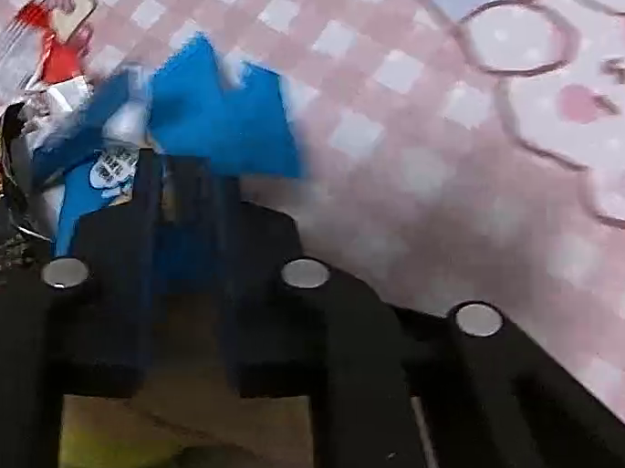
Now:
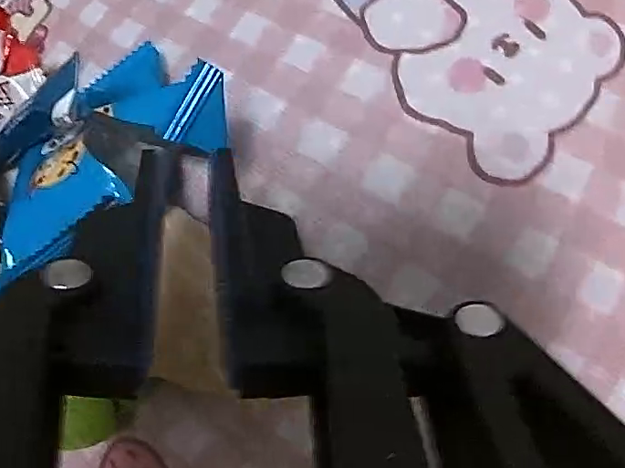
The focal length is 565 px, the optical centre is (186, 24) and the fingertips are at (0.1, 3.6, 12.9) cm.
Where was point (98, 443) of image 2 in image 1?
out of view
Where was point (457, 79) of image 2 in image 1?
[567, 108]
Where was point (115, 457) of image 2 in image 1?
out of view
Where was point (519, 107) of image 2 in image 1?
out of view
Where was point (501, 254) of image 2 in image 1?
[612, 303]
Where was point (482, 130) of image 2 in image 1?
[597, 165]
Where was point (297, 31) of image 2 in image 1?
[391, 46]
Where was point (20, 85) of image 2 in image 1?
[61, 94]
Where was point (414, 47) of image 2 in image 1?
[522, 70]
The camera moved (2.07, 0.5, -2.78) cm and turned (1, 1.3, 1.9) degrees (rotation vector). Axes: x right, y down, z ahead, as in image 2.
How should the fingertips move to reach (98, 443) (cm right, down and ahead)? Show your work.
In image 1: out of view, so can't triangulate
Depth ~ 13.7 cm
Right of the camera ~ -2.7 cm
Down from the camera ~ 13.0 cm
From the fingertips = (right, down, depth) - fingertips = (-2.7, 13.0, 13.7) - (0.1, 3.6, 12.9) = (-2.8, 9.4, 0.8) cm
Between the fingers? no
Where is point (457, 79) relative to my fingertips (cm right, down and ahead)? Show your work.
In image 1: (567, 108)
Lens distortion: too large to triangulate
Depth ~ 15.9 cm
Right of the camera ~ 8.4 cm
Down from the camera ~ 1.7 cm
From the fingertips = (right, down, depth) - fingertips = (8.4, 1.7, 15.9) - (0.1, 3.6, 12.9) = (8.3, -1.9, 3.0) cm
Between the fingers? no
